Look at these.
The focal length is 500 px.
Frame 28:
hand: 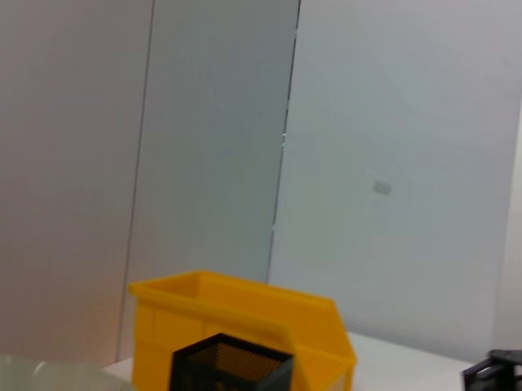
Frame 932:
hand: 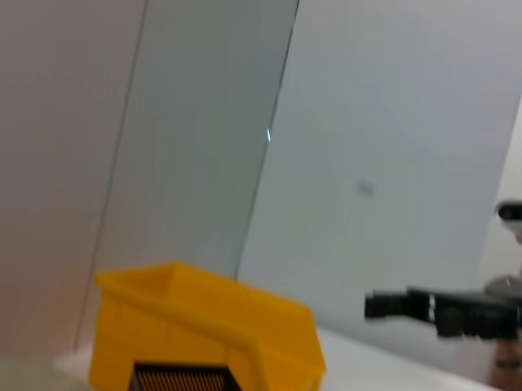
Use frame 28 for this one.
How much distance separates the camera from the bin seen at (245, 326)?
46.5 cm

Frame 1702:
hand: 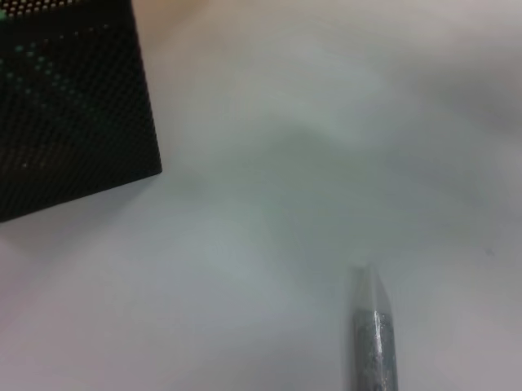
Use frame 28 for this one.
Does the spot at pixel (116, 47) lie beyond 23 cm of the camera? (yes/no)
yes

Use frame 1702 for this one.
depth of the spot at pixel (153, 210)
20.1 cm

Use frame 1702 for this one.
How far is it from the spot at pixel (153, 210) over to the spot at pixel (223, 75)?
7.0 cm

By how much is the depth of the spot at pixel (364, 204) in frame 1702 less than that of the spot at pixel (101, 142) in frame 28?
34.1 cm

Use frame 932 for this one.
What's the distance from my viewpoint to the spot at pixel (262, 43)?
83.1 cm

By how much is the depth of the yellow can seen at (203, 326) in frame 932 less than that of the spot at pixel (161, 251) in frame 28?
23.2 cm

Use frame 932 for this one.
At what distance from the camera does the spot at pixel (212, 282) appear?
58.6 cm

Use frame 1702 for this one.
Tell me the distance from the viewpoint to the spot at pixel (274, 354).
18.7 cm

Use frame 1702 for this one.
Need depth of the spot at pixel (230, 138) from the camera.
21.5 cm

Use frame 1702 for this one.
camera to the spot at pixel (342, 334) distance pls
18.9 cm

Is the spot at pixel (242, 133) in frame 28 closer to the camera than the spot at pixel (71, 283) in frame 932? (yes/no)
no

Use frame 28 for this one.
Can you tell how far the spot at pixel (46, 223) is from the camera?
50.2 cm

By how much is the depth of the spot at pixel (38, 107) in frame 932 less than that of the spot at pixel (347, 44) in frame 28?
49.1 cm

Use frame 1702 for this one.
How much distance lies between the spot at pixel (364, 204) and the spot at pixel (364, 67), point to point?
6.8 cm

